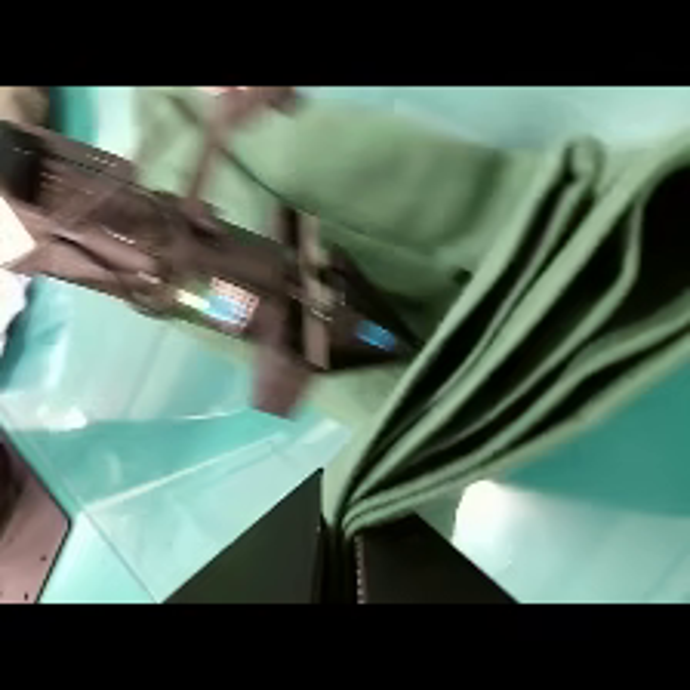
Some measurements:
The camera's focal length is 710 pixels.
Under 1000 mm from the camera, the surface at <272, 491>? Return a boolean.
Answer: true
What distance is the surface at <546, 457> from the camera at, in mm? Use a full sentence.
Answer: The distance between the lens and the surface at <546, 457> is 410 mm.
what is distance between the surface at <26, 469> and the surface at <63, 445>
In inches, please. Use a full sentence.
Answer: In the real scene, the surface at <26, 469> and the surface at <63, 445> are separated by 2.4 in, point to point.
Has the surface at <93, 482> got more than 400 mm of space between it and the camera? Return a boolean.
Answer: true
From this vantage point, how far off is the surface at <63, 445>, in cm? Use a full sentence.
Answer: The camera sees the surface at <63, 445> at a depth of 69.7 cm.
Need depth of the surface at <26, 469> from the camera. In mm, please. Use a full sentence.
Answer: The z-distance from the camera to the surface at <26, 469> is 723 mm.
